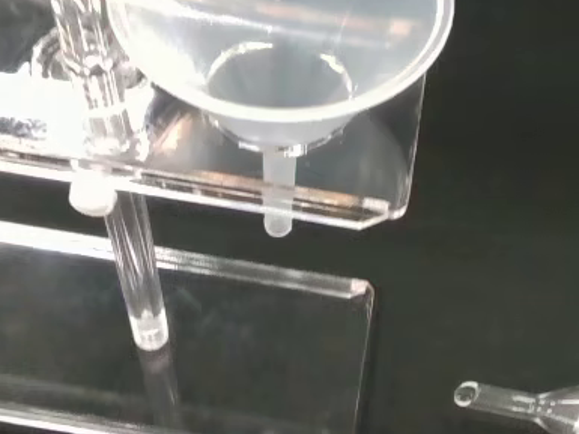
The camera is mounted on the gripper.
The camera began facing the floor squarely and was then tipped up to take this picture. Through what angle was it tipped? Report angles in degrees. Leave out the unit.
35

